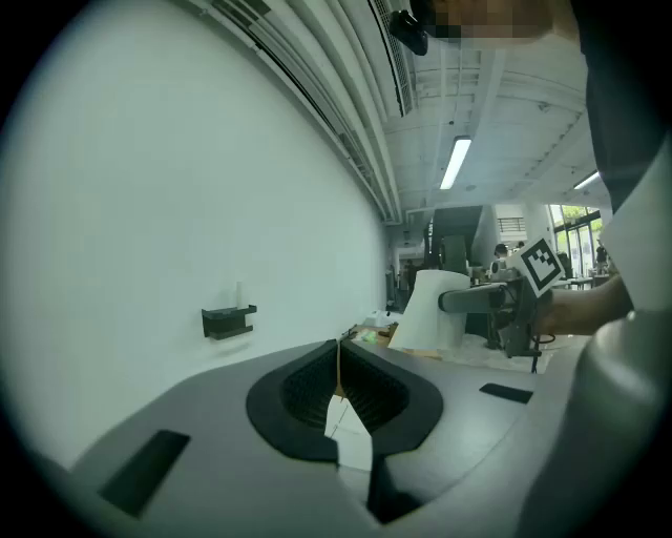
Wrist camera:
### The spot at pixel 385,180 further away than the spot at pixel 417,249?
No

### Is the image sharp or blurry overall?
Blurry

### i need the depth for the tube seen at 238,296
It's about 1.7 feet away.

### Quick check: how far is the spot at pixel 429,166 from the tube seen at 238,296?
The distance is about 11.1 feet.

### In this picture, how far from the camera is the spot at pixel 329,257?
Roughly 4.3 feet.

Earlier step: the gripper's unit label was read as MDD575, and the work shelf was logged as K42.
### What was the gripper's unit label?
The gripper's unit label was MDD575.

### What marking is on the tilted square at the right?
A black-and-white blocky code pattern

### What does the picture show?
A fisheye view past a gripper's black fingers into a white-walled room, with a person at the right holding a device that carries a square black-and-white marker.

